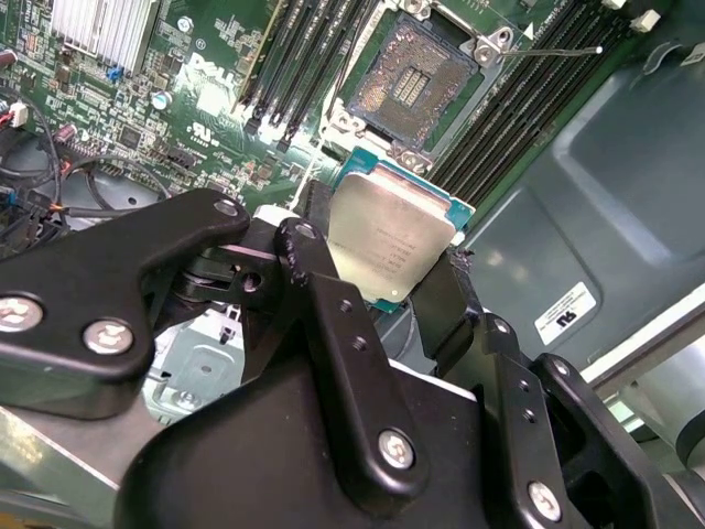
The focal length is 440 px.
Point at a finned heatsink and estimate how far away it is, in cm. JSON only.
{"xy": [108, 30], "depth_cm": 22.5}
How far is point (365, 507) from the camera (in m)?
0.06
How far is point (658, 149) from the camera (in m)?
0.19
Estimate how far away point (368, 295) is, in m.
0.16
